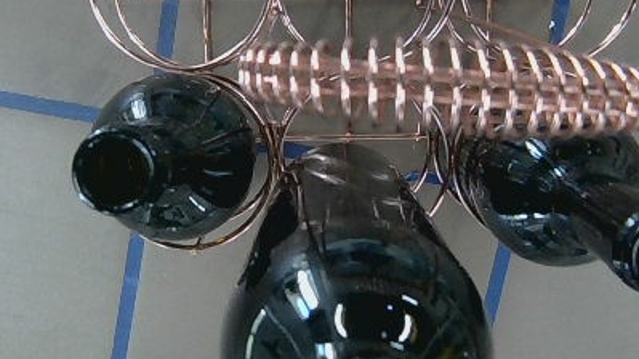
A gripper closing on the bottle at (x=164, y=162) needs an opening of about 0.07 meters.
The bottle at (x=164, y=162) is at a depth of 0.22 meters.
